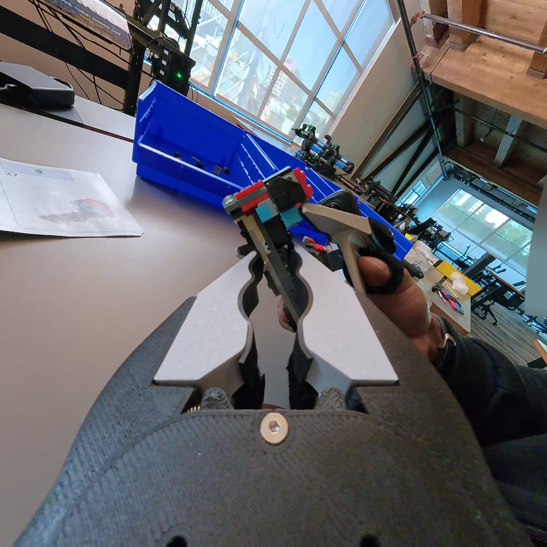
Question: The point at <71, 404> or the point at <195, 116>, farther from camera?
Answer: the point at <195, 116>

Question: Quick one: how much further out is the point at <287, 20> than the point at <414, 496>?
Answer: 251.8 centimetres

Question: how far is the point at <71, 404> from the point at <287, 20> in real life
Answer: 378.9 centimetres

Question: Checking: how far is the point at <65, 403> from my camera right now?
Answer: 13.0 centimetres

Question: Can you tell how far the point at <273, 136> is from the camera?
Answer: 342.6 centimetres

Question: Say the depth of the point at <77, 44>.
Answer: 151.1 centimetres

